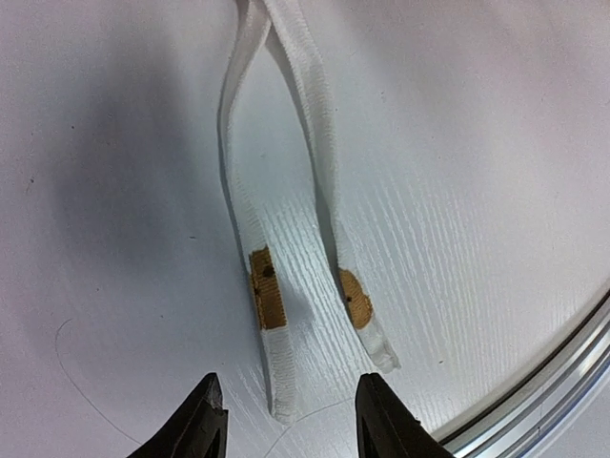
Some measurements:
Prompt: Estimate the camera's range to the spot at (533,299). (Unit: millimeters) Return JSON.
Response: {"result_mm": 157}

Prompt: The spot at (522,276) — depth? (Unit: millimeters) Return JSON.
Response: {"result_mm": 153}

Prompt: Which lies at the greater depth: the spot at (246,436) or the spot at (138,56)? Return JSON.
Response: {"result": "spot at (246,436)"}

Prompt: Give the range difference of the spot at (479,329) relative to the spot at (115,46). (Unit: millimeters) Return JSON.
Response: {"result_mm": 44}

Prompt: please estimate depth for the spot at (37,202)
(Unit: millimeters) Return JSON.
Response: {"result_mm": 104}

Prompt: Find the real distance, not the image one, between the spot at (479,329) and the spot at (522,276). (Unit: millimeters) Return JSON.
Response: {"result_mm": 41}

